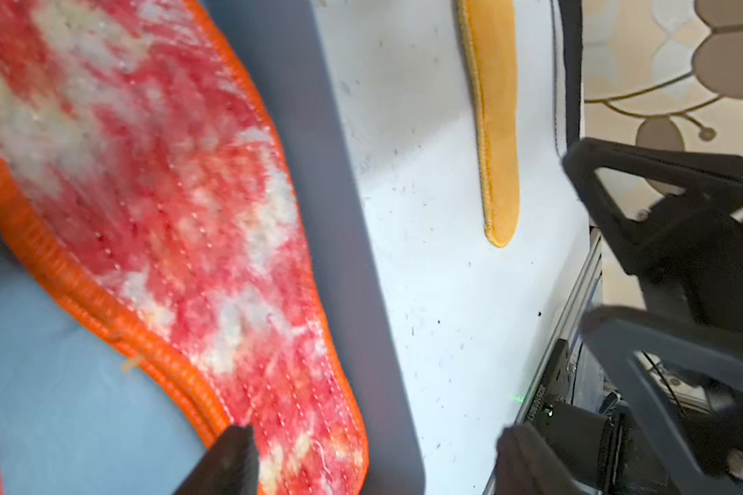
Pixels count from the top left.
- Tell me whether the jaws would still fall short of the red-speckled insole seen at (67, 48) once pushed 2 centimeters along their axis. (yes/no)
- yes
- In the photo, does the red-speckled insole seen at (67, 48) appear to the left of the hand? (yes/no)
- yes
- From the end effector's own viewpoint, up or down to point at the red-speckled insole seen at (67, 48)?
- up
